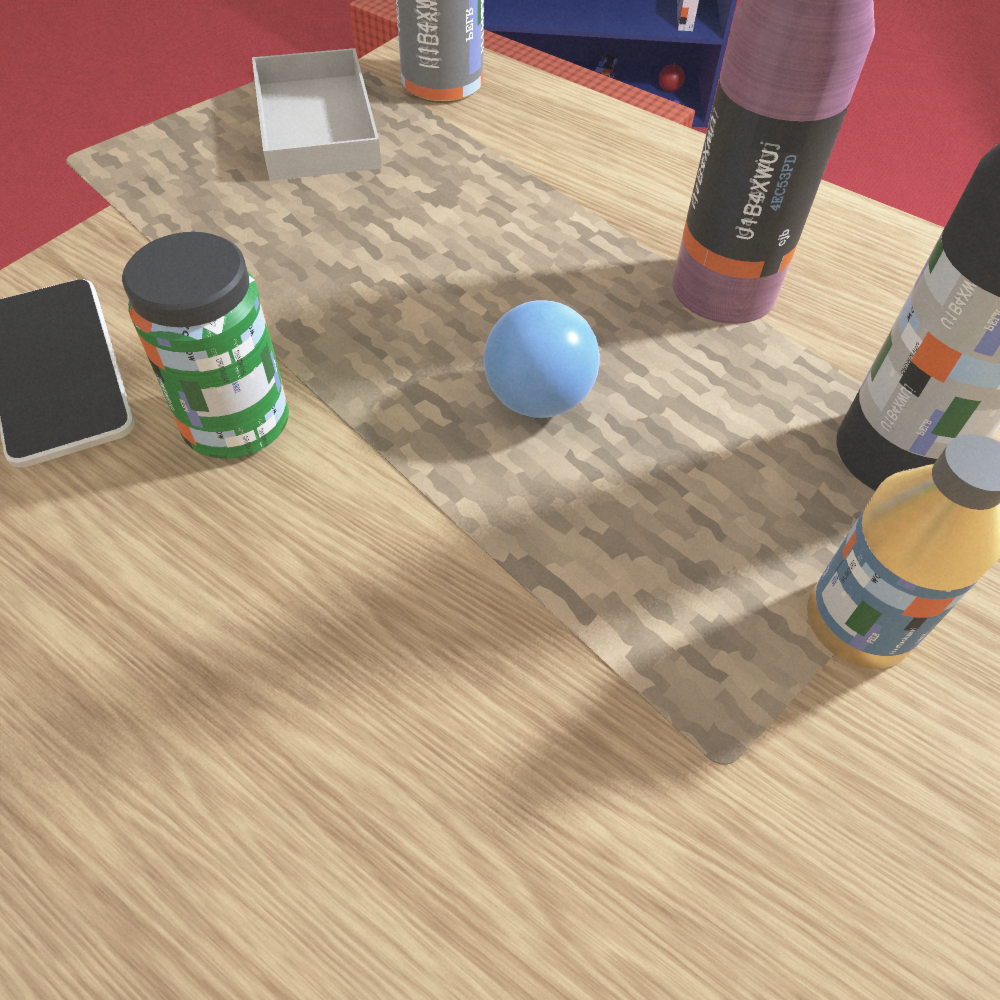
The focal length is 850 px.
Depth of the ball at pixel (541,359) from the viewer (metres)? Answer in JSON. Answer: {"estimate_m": 0.487}
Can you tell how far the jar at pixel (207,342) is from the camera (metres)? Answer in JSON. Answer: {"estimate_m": 0.437}
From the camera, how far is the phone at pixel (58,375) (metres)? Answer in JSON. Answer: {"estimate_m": 0.544}
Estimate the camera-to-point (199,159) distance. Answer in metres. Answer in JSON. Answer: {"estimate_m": 0.698}
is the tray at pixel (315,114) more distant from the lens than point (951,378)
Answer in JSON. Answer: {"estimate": true}
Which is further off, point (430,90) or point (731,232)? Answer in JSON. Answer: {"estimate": "point (430,90)"}
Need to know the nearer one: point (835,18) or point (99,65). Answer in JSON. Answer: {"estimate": "point (835,18)"}
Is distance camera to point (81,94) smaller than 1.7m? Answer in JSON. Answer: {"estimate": false}
